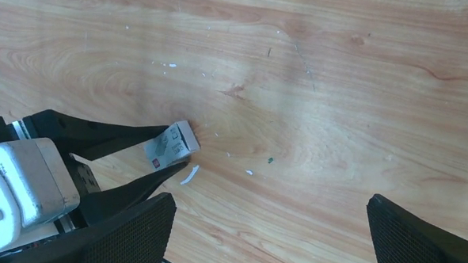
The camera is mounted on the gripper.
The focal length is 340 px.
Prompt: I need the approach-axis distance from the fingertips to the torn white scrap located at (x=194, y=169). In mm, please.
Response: 123 mm

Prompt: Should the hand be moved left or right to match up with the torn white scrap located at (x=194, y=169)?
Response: Left

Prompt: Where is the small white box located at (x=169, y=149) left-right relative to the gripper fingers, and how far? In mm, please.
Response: 102 mm to the left

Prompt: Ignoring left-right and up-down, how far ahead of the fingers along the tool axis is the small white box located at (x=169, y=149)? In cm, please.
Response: 13.0 cm

